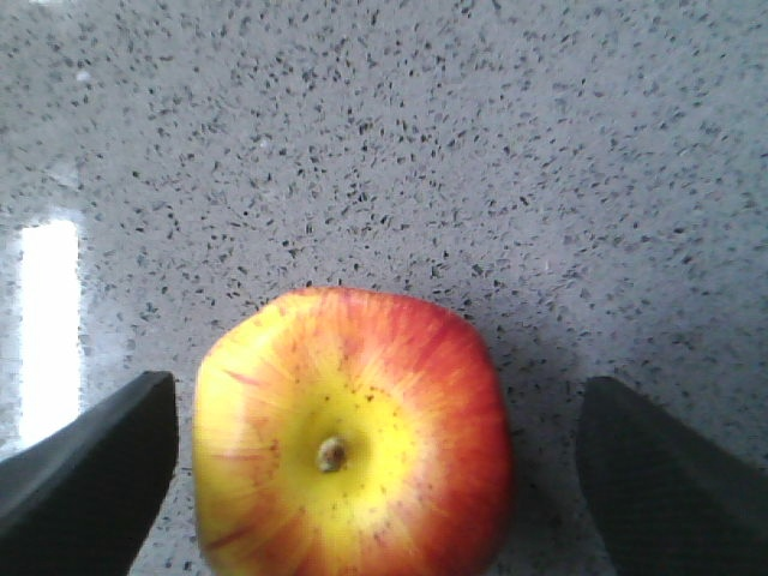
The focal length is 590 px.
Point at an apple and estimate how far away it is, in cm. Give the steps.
Location: (353, 447)
Opposite edges: (193, 431), (508, 431)
Apparent size = 508 - 193 = 315 px
Physical size ≈ 5.8 cm
Depth = focal length * physical size / apparent size = 590 * 5.8 / 315 = 10.9 cm
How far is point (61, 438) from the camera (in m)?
0.09
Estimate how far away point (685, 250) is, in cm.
17.8
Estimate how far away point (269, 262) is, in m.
0.18
